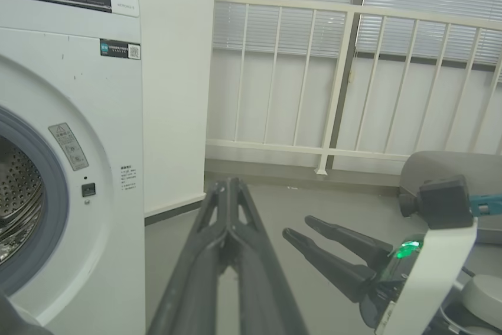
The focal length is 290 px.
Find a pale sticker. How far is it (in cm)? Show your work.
Pixel: (60, 130)
Edge pixels: (57, 125), (82, 168)
Size in the image = √((82 - 57)² + (168 - 125)²) = 50 px
Real size ≈ 7.9 cm
Depth = focal length · real size / size in the image = 290 · 7.9 / 50 = 45.8 cm
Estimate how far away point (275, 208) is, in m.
1.600
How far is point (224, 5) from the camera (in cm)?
178.3
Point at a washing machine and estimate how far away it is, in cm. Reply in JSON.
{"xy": [0, 46], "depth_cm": 35.6}
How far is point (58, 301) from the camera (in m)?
0.513
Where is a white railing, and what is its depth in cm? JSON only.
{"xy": [485, 132], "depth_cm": 178.1}
